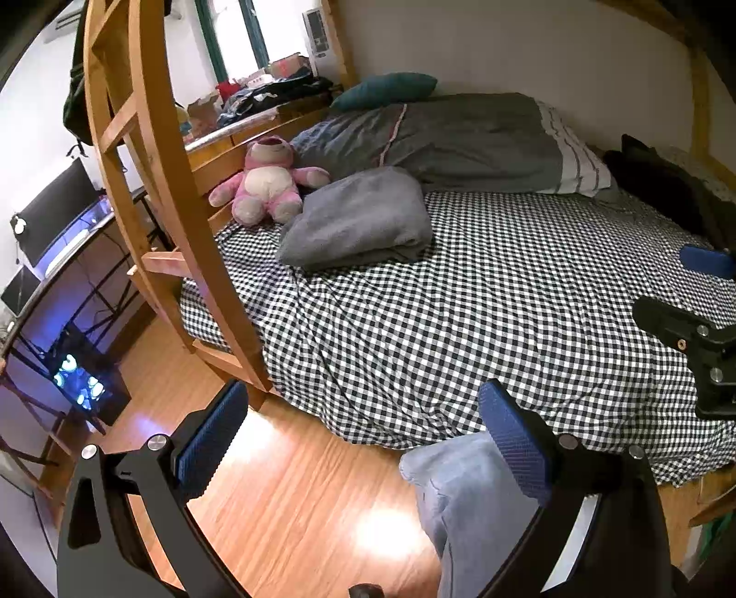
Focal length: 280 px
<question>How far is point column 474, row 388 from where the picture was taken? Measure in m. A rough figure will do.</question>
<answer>about 0.35 m</answer>
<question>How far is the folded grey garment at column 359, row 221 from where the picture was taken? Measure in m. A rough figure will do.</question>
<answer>about 0.45 m</answer>
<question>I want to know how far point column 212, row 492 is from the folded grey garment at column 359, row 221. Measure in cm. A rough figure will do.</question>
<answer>about 96 cm</answer>
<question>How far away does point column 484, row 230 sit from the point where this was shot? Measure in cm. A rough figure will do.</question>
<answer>about 53 cm</answer>
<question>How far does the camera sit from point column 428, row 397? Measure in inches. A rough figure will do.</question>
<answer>about 14 in</answer>
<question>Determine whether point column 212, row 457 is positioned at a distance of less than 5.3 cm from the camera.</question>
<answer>nope</answer>
